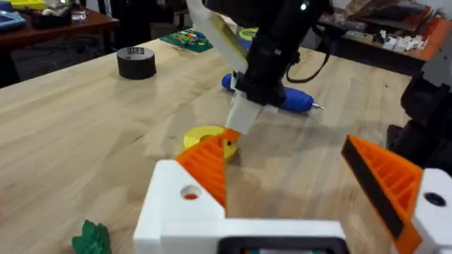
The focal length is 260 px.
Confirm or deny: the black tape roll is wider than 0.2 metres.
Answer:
No.
